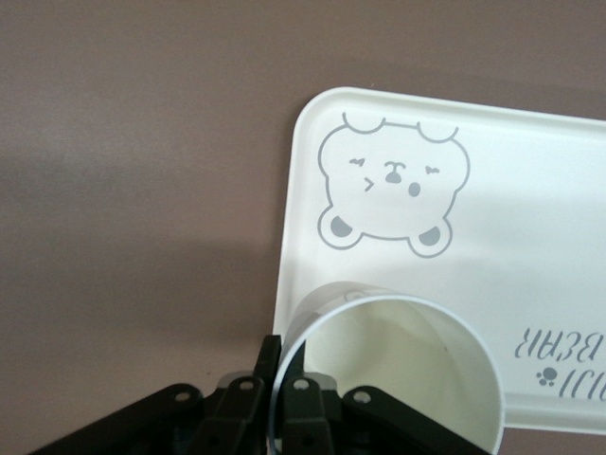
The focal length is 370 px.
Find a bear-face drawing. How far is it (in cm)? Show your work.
Location: (394, 179)
Endpoints: (326, 179), (456, 195)
Size in the image = √((456 − 326)² + (195 − 179)²) = 131 px
True size ≈ 9.0 cm
Distance = focal length × true size / size in the image = 370 × 9.0 / 131 = 25.4 cm
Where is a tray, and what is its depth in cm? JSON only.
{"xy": [468, 208], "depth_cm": 25.3}
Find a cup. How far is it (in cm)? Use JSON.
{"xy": [399, 343], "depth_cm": 19.3}
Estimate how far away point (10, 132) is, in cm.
23.5
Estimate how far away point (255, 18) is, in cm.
23.3
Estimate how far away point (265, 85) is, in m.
0.239
